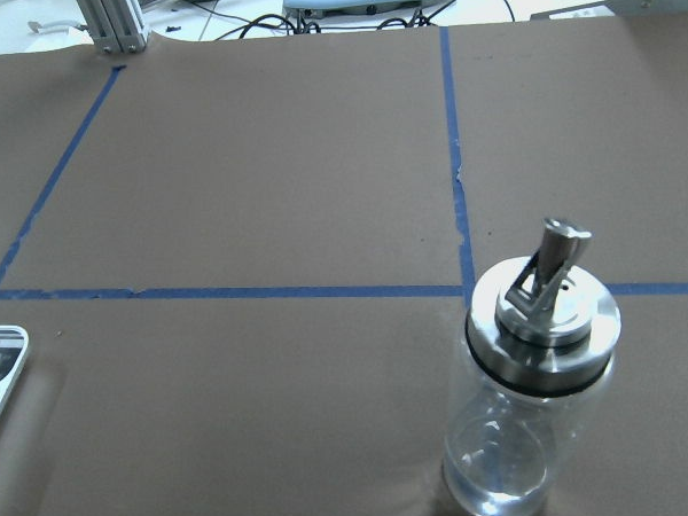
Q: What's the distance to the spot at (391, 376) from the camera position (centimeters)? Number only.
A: 35.9
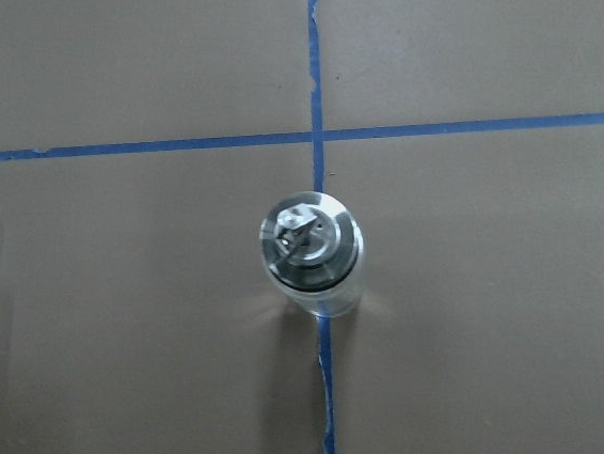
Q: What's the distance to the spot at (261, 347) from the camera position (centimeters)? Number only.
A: 40.8
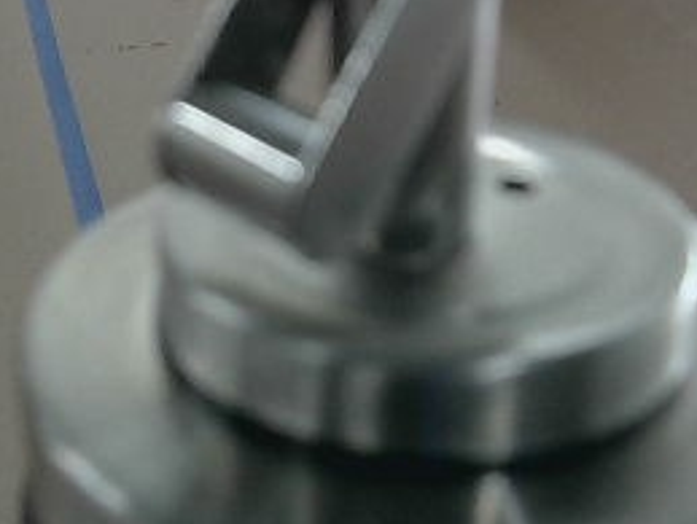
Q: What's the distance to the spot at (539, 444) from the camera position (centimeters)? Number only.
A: 15.1
